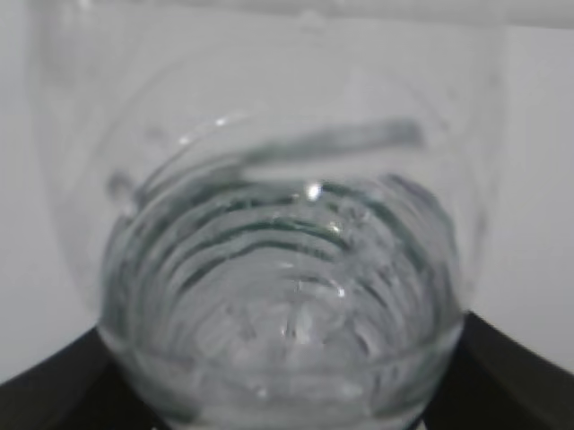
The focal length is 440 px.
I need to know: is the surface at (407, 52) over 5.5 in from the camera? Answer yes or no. Yes
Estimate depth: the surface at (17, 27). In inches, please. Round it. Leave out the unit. 15
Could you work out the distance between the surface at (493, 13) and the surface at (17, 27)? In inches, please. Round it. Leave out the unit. 16
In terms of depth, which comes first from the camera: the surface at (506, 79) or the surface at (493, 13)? surface at (506, 79)
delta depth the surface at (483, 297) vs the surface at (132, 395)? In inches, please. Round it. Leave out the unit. 3
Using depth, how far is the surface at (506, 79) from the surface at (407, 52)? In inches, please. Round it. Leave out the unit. 3
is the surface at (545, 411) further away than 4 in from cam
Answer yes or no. No
